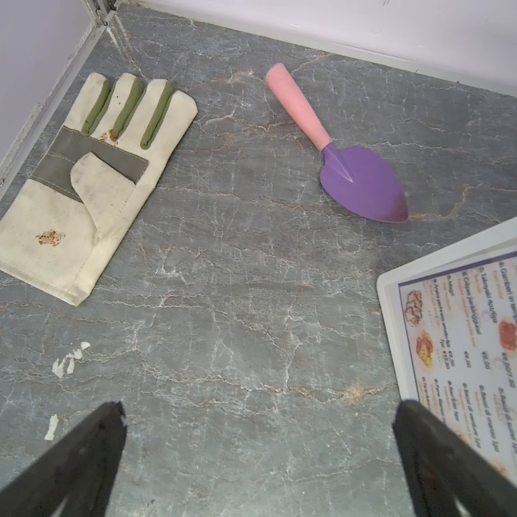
Prompt: Along the camera axes (x right, y down, z forward), how far is the pink handle from the camera in each direction? Give signed values in centimetres.
Response: (3.0, -18.0, 32.0)

Prompt: Please state where the work glove is relative to the camera as three numbers (x, y, z) in centimetres, using axes x right, y down, z forward.
Response: (-20.5, -2.4, 31.1)

